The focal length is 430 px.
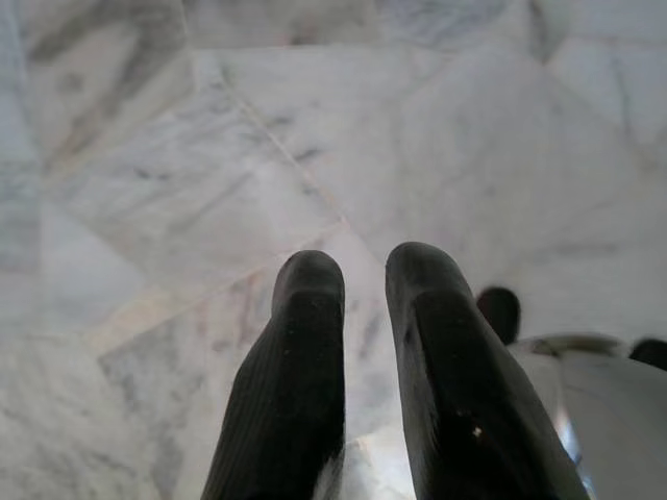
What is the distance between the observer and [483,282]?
2.105ft

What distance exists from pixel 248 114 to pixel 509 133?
40.8cm

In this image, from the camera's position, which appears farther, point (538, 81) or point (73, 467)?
point (73, 467)

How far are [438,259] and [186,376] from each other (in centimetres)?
69.3

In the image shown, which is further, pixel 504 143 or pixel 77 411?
pixel 77 411

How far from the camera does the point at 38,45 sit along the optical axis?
844 millimetres

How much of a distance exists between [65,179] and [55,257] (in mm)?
147

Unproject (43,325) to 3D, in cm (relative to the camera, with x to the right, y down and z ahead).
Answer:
(-52.9, 14.0, 76.5)

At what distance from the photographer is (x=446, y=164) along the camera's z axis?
65.2 centimetres

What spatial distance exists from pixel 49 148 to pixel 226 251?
439 millimetres

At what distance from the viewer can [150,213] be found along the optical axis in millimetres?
720

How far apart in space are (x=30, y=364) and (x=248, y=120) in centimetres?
58.7

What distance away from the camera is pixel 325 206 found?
0.67 metres

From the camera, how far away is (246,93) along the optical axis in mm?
696

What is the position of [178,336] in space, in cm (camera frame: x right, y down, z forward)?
(-26.0, 14.6, 70.0)

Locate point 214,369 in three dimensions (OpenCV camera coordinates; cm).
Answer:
(-19.9, 19.6, 69.1)

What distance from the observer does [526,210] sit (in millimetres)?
635

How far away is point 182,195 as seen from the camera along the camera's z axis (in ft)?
2.32

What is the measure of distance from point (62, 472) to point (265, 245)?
53.8cm

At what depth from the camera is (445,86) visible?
2.142ft
